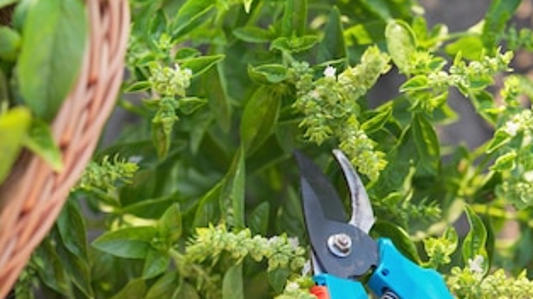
How far off is point 335,126 from whoever took this picture? Tell me briefly. Close to 87.9 cm.
camera distance: the green leaf in basket at 51,50 less than the metal shear blade at 335,221? yes
Work out how far the metal shear blade at 335,221 is from the pruning shears at 360,274. Tell me briefly. approx 3.7 cm
Give the 3D distance separating point 498,289 and the green leaf in basket at 51,50. Tell me briefly. ~29.5 cm
How far does the pruning shears lie from the point of view of this shot? Answer in a sentence. I'd say 86.3 cm.
Compute the depth of point 95,60 in camera coordinates. Tell me briefly. Estimated at 75.6 cm.
